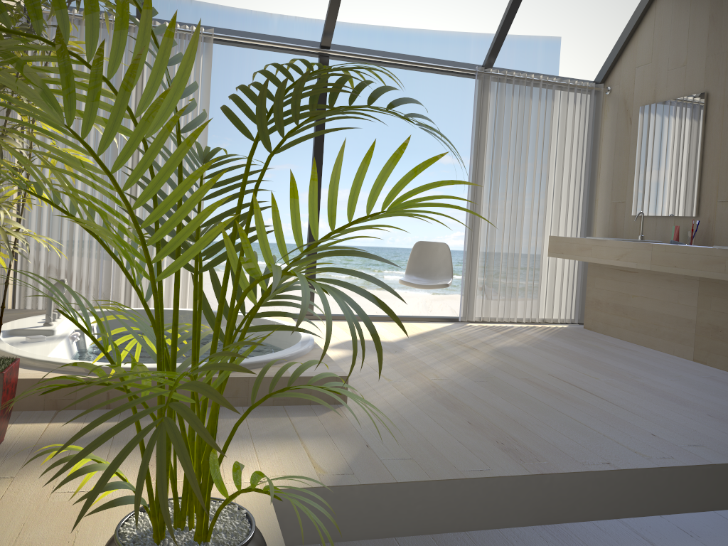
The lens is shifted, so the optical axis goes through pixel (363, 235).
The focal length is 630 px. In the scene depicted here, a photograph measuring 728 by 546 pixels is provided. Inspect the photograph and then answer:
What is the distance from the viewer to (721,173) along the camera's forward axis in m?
4.25

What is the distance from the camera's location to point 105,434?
79 cm

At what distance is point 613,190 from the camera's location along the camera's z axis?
5.31 metres

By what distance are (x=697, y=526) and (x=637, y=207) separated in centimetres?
324

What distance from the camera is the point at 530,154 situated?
17.3 feet

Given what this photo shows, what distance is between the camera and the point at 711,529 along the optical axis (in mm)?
2149

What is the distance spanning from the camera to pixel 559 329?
5.24m

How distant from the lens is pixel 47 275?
14.0ft

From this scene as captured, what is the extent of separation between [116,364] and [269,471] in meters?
1.07

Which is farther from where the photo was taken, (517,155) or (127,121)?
(517,155)

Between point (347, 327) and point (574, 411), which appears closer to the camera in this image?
point (574, 411)

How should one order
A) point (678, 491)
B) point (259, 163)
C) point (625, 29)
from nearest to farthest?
point (678, 491) < point (625, 29) < point (259, 163)

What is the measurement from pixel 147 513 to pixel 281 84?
81cm

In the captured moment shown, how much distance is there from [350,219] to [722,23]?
14.1 feet

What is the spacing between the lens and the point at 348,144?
1530 cm

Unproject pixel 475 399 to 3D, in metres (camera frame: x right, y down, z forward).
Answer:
(0.53, 0.77, 2.96)

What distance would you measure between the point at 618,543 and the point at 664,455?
49cm

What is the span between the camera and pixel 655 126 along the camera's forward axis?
15.9 feet

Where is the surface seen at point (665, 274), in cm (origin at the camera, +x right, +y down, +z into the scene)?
(216, 28, 451)

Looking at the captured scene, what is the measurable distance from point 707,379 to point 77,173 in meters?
4.20

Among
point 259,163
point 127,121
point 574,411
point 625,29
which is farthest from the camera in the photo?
point 259,163

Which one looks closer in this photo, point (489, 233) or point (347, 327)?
point (347, 327)

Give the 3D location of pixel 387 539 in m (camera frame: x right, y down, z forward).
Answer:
(0.07, 0.94, 1.94)
